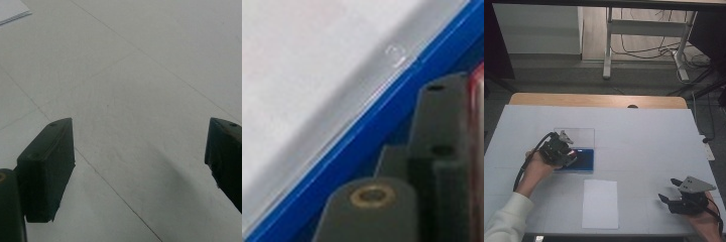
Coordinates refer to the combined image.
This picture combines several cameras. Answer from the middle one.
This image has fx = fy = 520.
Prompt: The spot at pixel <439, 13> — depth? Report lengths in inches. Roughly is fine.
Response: 6 inches

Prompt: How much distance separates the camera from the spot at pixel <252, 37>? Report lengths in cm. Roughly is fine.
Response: 18 centimetres

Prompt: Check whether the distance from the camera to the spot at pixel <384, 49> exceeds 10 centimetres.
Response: Yes

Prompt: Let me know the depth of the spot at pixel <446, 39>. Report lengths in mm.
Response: 140 millimetres

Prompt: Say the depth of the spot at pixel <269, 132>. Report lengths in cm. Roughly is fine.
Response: 17 centimetres

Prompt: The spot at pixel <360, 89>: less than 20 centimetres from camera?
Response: Yes

